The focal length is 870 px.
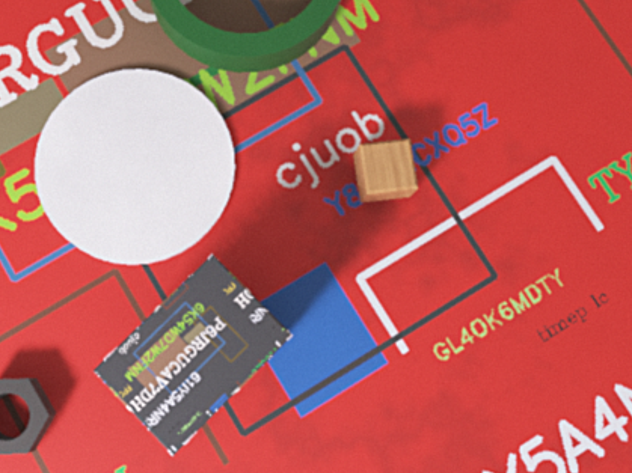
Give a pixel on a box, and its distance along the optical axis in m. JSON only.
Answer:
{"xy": [192, 354], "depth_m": 0.340}

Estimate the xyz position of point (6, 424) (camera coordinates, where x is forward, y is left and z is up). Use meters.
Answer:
(0.395, 0.141, -0.086)

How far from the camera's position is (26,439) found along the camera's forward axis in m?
0.38

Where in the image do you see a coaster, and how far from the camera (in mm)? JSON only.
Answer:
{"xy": [134, 166], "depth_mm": 412}

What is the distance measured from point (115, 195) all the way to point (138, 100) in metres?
0.05

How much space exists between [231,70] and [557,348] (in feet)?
0.67

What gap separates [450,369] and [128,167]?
179 millimetres

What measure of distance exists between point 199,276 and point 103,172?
0.322 feet

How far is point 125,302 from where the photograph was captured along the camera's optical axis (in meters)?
0.41

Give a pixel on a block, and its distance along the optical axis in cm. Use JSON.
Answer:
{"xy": [385, 170], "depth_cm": 40.3}

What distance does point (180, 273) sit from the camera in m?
0.41

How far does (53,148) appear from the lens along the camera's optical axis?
0.41 meters

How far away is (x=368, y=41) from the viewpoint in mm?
436

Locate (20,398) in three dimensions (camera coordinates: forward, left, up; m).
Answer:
(0.397, 0.136, -0.075)

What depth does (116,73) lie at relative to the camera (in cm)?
41.8

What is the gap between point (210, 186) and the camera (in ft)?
1.36

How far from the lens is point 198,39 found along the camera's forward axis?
0.40 m
